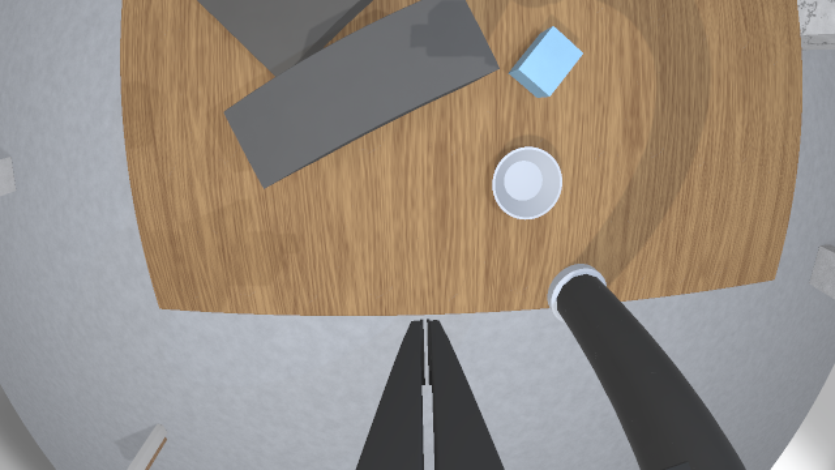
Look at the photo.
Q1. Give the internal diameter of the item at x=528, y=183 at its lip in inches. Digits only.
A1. 3.3

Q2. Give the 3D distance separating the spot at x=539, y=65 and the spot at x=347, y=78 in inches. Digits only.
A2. 9.4

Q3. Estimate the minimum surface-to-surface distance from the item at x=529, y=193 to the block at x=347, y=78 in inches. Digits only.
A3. 3.7

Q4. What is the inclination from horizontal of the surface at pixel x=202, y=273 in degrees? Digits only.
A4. 0

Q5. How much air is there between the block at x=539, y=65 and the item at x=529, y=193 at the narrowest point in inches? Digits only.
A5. 2.4

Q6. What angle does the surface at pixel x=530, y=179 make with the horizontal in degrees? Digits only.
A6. 0

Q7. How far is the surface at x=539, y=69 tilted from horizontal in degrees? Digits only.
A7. 0

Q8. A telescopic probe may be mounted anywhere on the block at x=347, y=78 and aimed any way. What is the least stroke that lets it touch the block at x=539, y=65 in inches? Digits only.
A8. 2.3

